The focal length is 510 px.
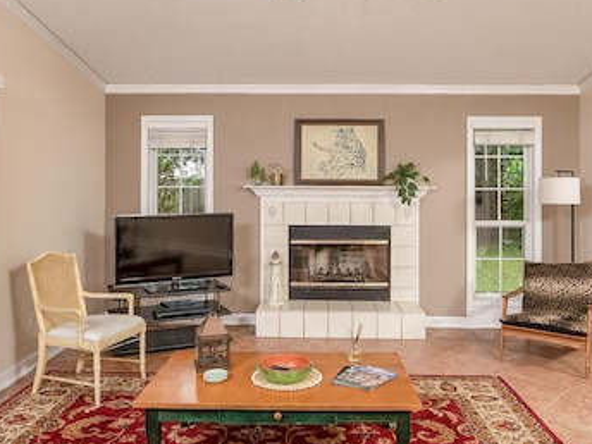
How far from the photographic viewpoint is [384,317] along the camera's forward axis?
520 cm

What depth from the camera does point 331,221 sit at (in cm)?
564

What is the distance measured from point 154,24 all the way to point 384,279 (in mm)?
3393

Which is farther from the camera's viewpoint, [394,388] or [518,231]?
[518,231]

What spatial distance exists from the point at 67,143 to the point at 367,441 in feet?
12.2

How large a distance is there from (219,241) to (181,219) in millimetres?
445

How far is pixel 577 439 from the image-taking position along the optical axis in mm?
2998

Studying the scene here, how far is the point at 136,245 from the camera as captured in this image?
16.2 ft

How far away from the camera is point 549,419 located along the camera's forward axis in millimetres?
3280

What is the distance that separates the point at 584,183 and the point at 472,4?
269cm

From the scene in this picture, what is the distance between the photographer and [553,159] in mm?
5455

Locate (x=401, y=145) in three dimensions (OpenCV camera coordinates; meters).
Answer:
(1.18, -0.85, 5.59)

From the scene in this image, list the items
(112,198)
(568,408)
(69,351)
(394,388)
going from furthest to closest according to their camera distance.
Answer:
(112,198), (69,351), (568,408), (394,388)

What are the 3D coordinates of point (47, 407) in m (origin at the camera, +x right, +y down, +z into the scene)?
(-1.66, 1.24, 3.67)

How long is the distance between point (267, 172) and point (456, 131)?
84.4 inches

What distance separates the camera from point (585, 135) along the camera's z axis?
5248 millimetres

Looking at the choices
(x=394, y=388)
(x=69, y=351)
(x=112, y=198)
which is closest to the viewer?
(x=394, y=388)

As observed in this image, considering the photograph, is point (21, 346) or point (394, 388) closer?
point (394, 388)

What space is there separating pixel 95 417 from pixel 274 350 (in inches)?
68.8

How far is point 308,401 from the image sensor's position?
2.55 meters

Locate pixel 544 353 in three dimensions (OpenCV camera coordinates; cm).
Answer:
(229, 120, 459)

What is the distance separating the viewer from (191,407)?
8.37ft

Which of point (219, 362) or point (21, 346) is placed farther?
point (21, 346)
